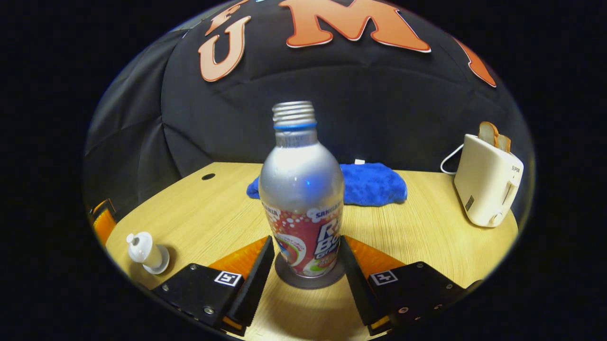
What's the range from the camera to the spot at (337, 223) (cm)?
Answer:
The depth is 10.7 cm.
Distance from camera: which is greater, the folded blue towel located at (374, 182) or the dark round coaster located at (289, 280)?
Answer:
The more distant is the folded blue towel.
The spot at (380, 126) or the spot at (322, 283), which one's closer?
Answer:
I'd say the spot at (322, 283).
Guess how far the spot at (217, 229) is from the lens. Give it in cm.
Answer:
23.7 cm or so.
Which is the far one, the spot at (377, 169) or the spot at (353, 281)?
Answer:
The spot at (377, 169) is farther.
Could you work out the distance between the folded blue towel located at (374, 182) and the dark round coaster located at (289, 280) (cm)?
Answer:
About 25.9 cm apart.
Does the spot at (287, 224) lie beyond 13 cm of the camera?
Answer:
No
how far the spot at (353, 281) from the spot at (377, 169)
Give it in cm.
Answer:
roughly 31.4 cm
